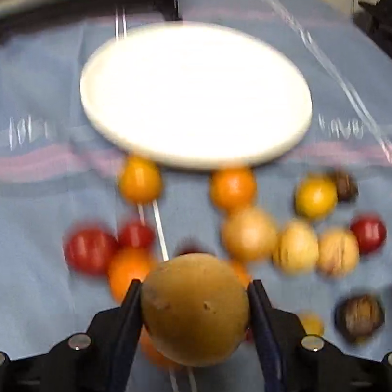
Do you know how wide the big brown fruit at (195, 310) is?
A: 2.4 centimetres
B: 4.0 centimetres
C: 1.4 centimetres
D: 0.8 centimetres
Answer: B
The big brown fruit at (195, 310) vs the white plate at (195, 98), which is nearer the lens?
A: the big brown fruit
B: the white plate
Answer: A
